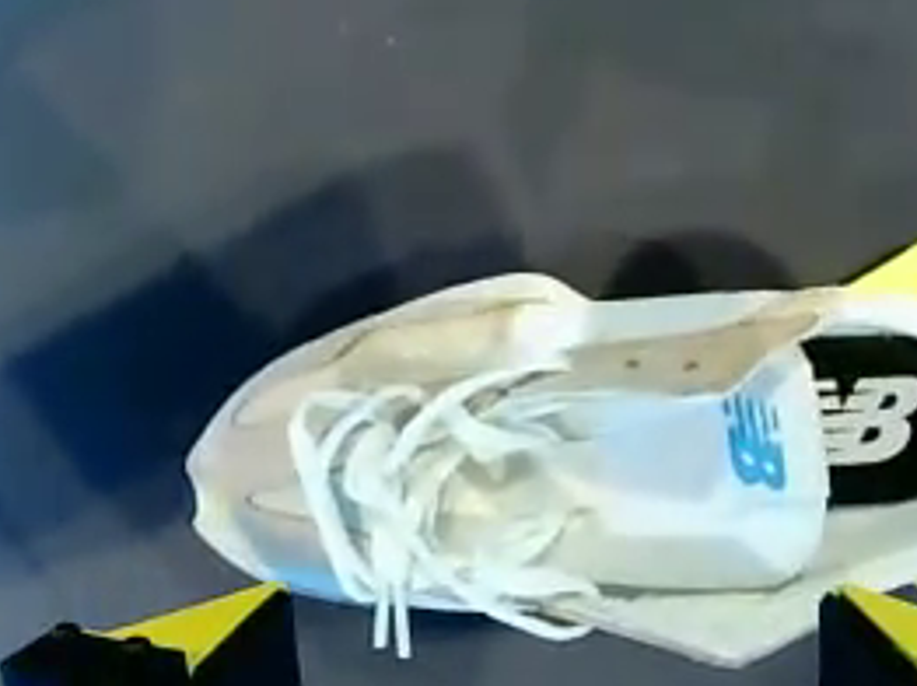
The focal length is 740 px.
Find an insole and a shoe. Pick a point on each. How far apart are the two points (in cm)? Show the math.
Insole: at (894, 390), depth ≈ 22.7 cm
Shoe: at (551, 460), depth ≈ 18.9 cm
Difference in the image plane ≈ 11.3 cm
Depth difference = 22.7 − 18.9 = 3.8 cm
Total distance = √(difference in the image plane² + depth difference²) = √(11.3² + 3.8²) = 11.9 cm
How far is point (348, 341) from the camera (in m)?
0.23
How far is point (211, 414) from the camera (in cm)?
28.3
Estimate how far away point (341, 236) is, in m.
0.28
